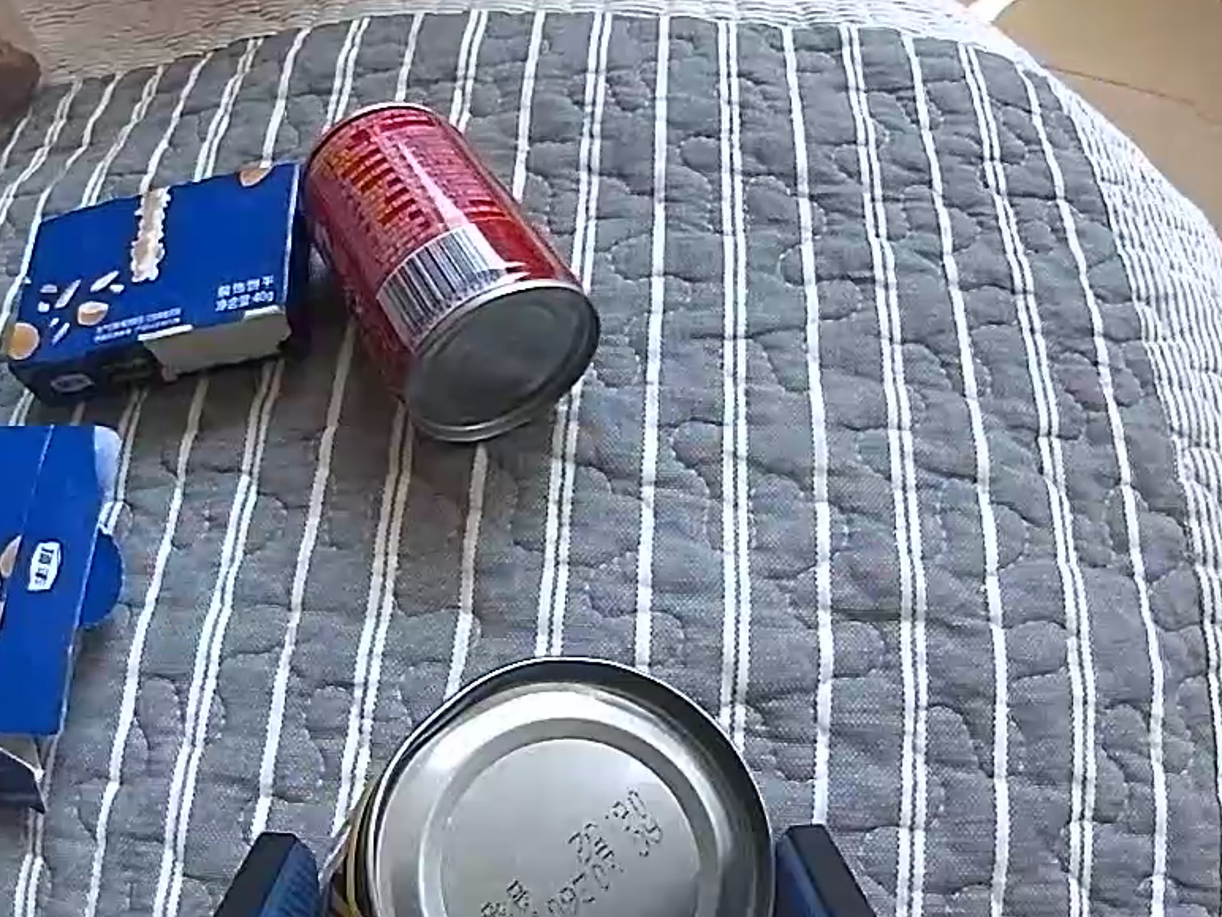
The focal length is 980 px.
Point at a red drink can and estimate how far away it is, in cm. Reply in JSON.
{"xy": [480, 328], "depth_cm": 21.2}
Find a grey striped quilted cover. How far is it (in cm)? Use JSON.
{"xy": [920, 456], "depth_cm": 23.3}
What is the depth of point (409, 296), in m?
0.212
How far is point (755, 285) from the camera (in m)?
0.257
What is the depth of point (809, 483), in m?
0.235
